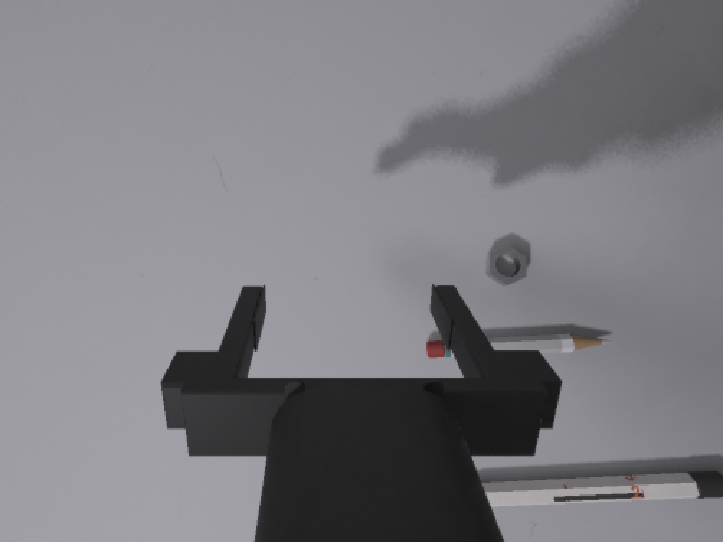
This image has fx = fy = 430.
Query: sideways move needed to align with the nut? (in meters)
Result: right 0.099 metres
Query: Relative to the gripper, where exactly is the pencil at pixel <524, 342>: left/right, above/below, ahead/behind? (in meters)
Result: right 0.098 metres; down 0.052 metres; forward 0.045 metres
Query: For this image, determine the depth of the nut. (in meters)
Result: around 0.240 metres
